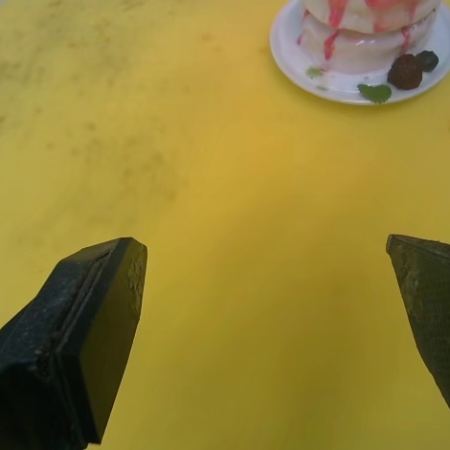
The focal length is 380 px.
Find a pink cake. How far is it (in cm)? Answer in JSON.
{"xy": [357, 31], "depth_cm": 20.3}
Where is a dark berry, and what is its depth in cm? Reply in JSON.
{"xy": [406, 72], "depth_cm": 21.3}
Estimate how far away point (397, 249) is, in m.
0.100
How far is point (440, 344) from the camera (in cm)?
7.8
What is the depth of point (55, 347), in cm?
5.8
